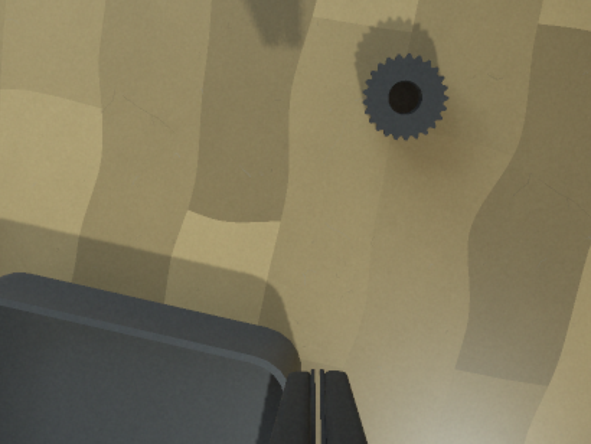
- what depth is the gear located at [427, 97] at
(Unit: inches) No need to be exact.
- Depth: 8 in.
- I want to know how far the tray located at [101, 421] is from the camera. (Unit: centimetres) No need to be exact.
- Close to 26 cm.
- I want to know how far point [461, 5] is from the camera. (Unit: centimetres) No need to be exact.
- It's about 21 cm away.
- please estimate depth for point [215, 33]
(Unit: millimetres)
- The depth is 220 mm.
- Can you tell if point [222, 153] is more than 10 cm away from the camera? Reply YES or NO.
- YES
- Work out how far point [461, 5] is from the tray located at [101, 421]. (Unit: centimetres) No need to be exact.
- Approximately 22 cm.
